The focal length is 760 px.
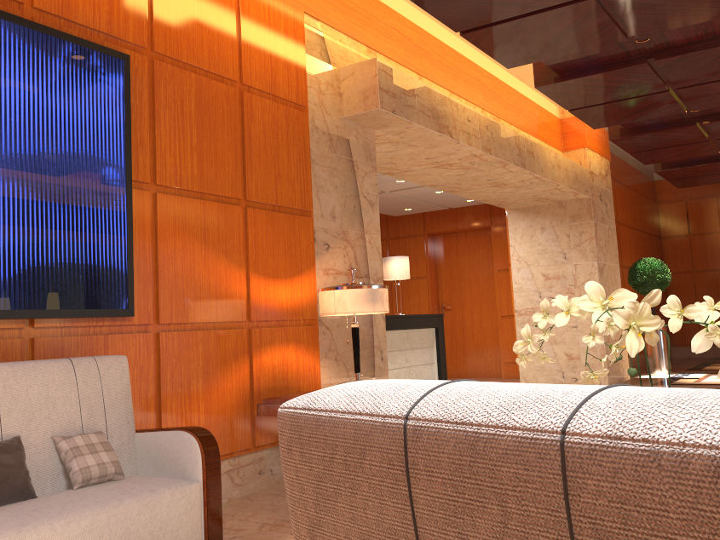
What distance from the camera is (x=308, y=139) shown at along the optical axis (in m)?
5.64

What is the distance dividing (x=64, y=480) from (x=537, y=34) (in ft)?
15.8

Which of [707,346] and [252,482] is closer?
[707,346]

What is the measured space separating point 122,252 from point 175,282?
1.52 feet

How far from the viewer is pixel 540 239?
1158 cm

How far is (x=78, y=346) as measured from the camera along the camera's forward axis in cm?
376

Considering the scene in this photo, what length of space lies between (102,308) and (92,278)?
163mm

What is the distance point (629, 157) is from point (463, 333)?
16.8ft

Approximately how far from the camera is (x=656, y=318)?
189 cm

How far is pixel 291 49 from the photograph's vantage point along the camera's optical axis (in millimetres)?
5552

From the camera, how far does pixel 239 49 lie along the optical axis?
5.06 m

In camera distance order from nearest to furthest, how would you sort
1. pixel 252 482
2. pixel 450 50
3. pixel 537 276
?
pixel 252 482, pixel 450 50, pixel 537 276

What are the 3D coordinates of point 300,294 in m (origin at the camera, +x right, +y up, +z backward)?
(-0.43, -0.17, -5.39)

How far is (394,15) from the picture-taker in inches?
279

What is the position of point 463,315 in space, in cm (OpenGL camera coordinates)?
(189, -83, -1403)

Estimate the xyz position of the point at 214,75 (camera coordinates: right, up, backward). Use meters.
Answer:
(-0.95, 1.26, -4.82)

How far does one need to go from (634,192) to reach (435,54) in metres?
8.89

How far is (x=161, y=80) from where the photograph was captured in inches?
173

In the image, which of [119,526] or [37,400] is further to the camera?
[37,400]

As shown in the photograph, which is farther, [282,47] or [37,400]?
[282,47]

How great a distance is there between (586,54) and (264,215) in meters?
3.61

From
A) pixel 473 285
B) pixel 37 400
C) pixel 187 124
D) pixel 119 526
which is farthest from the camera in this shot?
pixel 473 285

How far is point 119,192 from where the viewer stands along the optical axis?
3987mm
